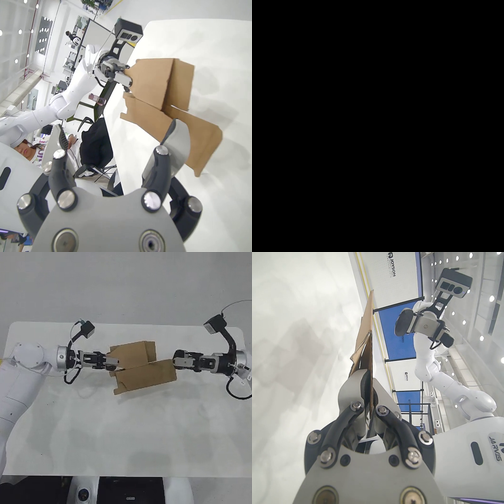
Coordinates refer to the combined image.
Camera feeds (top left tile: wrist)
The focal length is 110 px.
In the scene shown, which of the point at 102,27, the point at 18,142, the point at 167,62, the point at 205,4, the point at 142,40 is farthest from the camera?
the point at 102,27

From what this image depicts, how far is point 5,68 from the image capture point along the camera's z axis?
4134 millimetres

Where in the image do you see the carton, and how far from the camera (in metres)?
(153, 81), 0.208 metres

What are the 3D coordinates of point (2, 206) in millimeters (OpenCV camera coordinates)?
(-333, 224, 256)

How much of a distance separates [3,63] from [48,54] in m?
2.10

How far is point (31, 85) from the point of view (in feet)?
16.87

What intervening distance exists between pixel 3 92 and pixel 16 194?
6844 mm

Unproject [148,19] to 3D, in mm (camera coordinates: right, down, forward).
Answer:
(376, -1767, 1747)

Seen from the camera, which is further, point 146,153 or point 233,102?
point 146,153

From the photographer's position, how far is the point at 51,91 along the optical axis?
544.2cm

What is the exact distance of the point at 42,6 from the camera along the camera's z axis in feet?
13.48

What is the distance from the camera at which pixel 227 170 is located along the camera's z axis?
0.705ft

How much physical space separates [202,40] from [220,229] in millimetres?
433

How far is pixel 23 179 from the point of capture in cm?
33.3

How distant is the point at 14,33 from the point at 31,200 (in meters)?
7.32

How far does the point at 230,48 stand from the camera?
0.24 meters

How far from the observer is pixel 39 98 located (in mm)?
5236

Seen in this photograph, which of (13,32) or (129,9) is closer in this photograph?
(129,9)
